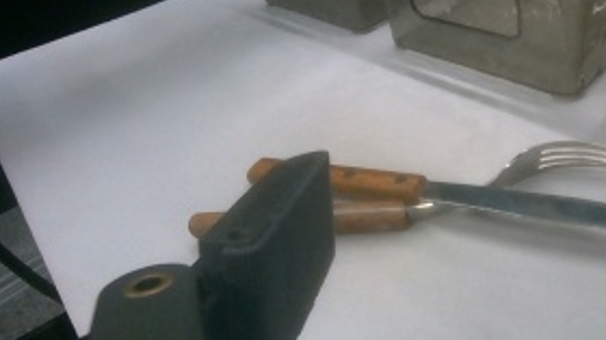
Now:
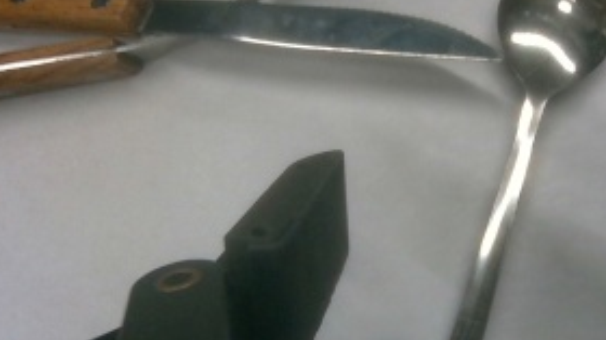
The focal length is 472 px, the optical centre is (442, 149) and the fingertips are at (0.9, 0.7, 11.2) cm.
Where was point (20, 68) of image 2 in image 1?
[346, 214]
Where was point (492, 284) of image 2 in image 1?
out of view
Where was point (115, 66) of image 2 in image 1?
[401, 219]
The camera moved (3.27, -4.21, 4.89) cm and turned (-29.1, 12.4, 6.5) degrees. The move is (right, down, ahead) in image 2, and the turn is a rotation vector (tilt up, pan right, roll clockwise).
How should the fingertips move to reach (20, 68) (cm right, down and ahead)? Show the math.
Match in image 1: (346, 214)
Lens distortion: small
Corrected for the turn = (346, 214) rotated by (29.1, -12.4, -6.5) degrees = (216, -20)
Shift in x = 216 - 20 = 196 px
Pixels from centre = 216 - 442 = -226 px
Depth = (focal length * move right - pixels from centre * move ahead) / shift = (472 * 3.27 - (-226) * 4.89) / 196 = (1543.44 - (-1105.14)) / 196 = 2648.58 / 196 = 13.5 cm
Right of the camera = (x - centre x) * depth / focal length = (20 - 442) * 13.5 / 472 = -12.1 cm
Down from the camera = (y - centre y) * depth / focal length = (68 - 149) * 13.5 / 472 = -2.3 cm
Offset = (right, down, depth) - fingertips = (-12.1, -2.3, 13.5) - (0.9, 0.7, 11.2) = (-13.0, -3.0, 2.3) cm
Would the fingertips close on that exact spot? no
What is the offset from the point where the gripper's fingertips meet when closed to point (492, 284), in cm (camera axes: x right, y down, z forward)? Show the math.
Match in image 1: out of view, so can't triangulate
Estimated depth ~ 12.3 cm
Right of the camera = (x - centre x) * depth / focal length = (492 - 442) * 12.3 / 472 = 1.3 cm
Down from the camera = (y - centre y) * depth / focal length = (284 - 149) * 12.3 / 472 = 3.5 cm
Offset = (right, down, depth) - fingertips = (1.3, 3.5, 12.3) - (0.9, 0.7, 11.2) = (0.4, 2.8, 1.1) cm
Would the fingertips close on that exact spot? no
